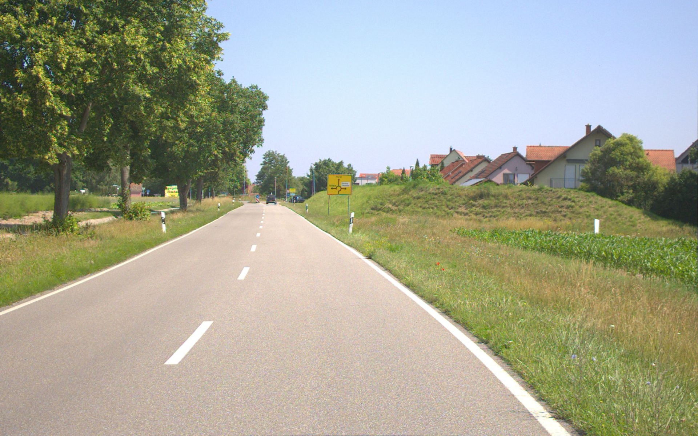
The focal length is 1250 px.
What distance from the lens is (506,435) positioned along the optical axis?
315 inches

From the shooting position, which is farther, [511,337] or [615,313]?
[615,313]

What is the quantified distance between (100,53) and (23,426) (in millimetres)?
28155

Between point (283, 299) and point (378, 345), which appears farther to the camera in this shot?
point (283, 299)

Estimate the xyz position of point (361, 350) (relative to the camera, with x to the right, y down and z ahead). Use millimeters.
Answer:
(150, 1365, 12512)

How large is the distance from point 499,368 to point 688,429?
3.80m

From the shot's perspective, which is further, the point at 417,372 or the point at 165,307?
the point at 165,307

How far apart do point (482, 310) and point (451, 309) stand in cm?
186

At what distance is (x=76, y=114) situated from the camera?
38881 mm

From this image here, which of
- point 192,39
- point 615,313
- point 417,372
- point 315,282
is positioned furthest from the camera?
point 192,39

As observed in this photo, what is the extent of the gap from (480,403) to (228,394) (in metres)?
1.97

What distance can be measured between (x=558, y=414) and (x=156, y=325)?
742cm

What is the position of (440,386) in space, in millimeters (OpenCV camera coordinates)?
(761, 1395, 10096)

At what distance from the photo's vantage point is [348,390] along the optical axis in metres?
9.89

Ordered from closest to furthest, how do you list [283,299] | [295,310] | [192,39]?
[295,310], [283,299], [192,39]

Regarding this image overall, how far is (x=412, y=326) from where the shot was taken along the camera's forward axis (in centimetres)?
1480

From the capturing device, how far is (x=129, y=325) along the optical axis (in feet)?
49.5

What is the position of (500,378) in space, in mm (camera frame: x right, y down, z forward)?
(1307, 1387, 10551)

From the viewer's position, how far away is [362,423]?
8.41 meters

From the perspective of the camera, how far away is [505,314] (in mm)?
14006

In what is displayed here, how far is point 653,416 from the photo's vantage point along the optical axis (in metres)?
7.62

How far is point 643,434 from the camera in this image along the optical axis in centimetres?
700

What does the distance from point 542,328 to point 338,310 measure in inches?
168
